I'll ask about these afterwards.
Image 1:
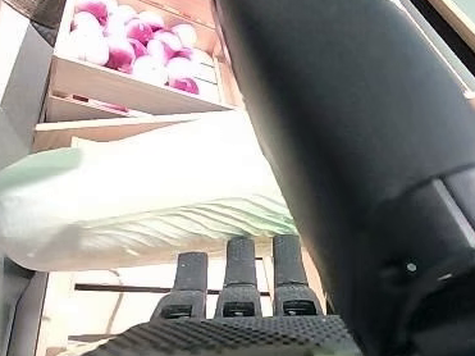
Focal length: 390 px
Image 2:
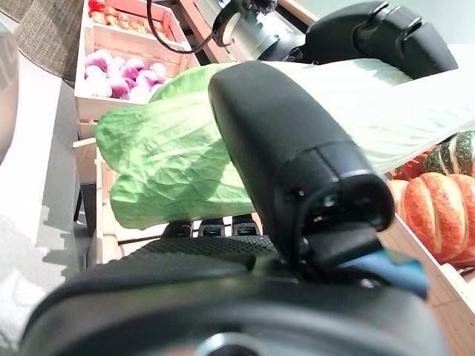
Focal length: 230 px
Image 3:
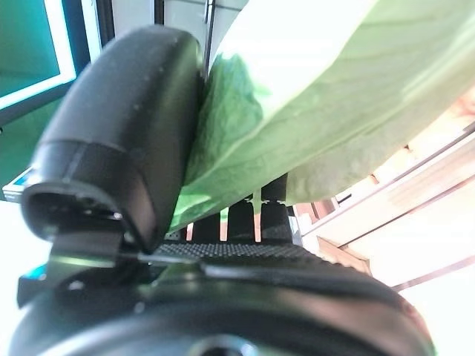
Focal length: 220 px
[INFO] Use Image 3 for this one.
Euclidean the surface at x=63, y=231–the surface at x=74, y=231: 3 millimetres.
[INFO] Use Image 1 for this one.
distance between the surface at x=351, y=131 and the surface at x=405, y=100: 10 millimetres.
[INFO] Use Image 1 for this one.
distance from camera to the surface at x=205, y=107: 723 millimetres.
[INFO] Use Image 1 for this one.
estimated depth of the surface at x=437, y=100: 61 millimetres.
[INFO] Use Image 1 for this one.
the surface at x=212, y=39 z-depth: 1050 millimetres.
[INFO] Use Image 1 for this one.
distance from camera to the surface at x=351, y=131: 63 millimetres.
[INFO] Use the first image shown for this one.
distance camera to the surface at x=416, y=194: 54 millimetres.
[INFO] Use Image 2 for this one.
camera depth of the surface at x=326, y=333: 44 millimetres.
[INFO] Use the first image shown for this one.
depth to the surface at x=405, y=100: 62 millimetres.
